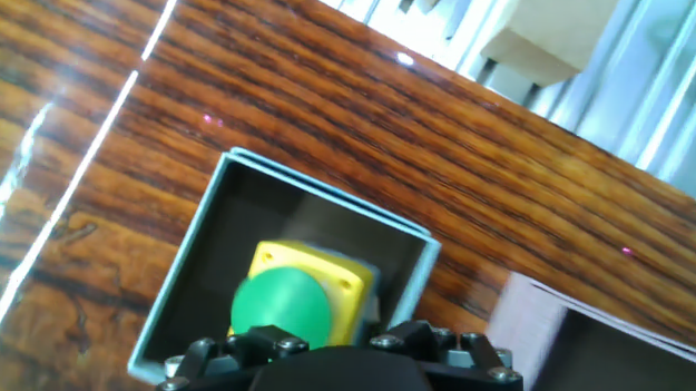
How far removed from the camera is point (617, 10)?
0.385 m

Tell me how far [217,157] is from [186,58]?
7.6cm

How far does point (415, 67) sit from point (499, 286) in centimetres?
17.8

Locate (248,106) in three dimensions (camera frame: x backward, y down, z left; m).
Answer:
(-0.374, -0.066, 0.074)

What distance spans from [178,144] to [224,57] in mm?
73

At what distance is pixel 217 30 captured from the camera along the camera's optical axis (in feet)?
1.221

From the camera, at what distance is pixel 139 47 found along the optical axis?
1.215ft

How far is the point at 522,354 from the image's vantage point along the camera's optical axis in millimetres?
329

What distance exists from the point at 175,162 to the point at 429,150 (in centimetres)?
19.0

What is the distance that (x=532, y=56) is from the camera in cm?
34.0

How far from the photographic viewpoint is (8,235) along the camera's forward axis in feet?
1.215

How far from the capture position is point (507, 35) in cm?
33.2

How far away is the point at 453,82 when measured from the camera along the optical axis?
0.379 meters

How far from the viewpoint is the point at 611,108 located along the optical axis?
15.20 inches

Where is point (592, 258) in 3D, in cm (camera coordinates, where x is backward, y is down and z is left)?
(-38.7, 4.8, -18.7)

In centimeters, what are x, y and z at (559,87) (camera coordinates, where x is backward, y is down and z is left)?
(-38.4, -8.2, -16.1)

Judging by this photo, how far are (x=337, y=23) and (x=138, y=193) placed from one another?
194 millimetres

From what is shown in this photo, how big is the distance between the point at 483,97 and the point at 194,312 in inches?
10.52
